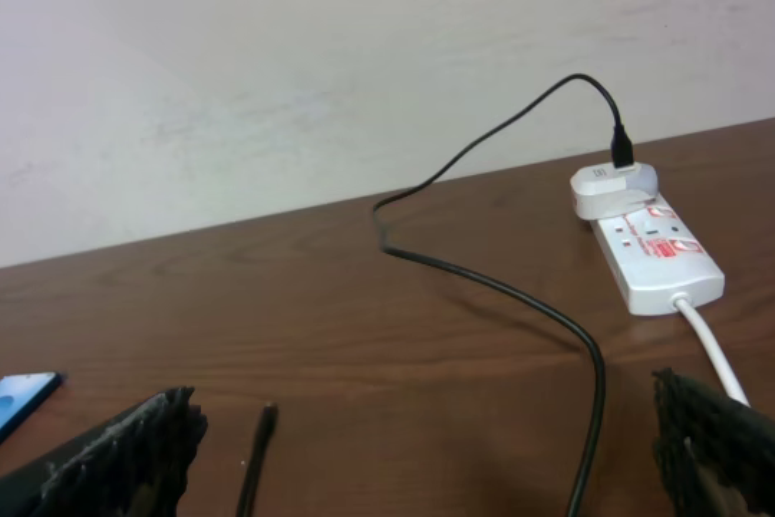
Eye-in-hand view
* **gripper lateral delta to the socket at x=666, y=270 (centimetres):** 17.7 to the right
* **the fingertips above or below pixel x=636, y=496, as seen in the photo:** above
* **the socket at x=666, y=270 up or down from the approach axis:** down
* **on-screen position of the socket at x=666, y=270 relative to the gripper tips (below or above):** above
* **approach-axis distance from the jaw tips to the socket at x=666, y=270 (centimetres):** 22.4
